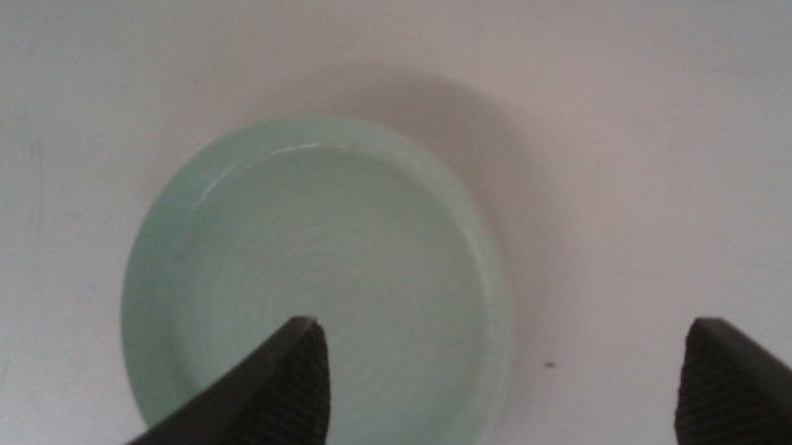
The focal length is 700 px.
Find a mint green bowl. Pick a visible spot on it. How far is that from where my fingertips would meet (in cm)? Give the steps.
Where the fingertips would meet: at (498, 373), depth: about 11.9 cm
Mint green bowl: at (314, 220), depth: about 33.1 cm
Ahead = object depth - fingertip depth = 33.1 - 11.9 = 21.2 cm
Right of the fingertips: about -7.3 cm
Down from the fingertips: about -1.4 cm
Distance = sqrt(ahead^2 + right^2 + down^2) = sqrt(21.2^2 + (-7.3)^2 + (-1.4)^2) = 22.5 cm
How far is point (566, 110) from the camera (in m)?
0.306
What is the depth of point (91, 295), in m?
0.370
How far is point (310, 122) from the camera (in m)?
0.316
